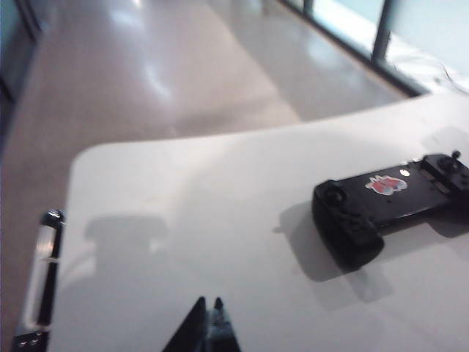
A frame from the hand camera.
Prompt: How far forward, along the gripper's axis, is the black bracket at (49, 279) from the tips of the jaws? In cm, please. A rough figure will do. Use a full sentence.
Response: The forward distance from the fingertips along the gripper's pointing direction to the black bracket at (49, 279) is 23 cm.

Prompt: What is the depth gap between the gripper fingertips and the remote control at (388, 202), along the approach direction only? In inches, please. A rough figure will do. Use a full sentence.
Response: Counting only the direction the gripper points, the remote control at (388, 202) is ahead of the jaw tips by 11 in.

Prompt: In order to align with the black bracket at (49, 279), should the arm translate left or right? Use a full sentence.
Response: The black bracket at (49, 279) is positioned to the gripper's left.

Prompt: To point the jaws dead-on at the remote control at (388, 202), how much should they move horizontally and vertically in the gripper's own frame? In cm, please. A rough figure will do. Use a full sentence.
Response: In the gripper frame, pointing the fingers straight at the remote control at (388, 202) calls for a shift of 19 cm to the right and 14 cm down.

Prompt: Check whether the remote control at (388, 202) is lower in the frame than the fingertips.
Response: No.

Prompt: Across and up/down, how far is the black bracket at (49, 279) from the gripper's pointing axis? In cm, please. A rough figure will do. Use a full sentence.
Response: To line the gripper up with the black bracket at (49, 279) in its own frame, it should move 23 cm to the left and 23 cm down.

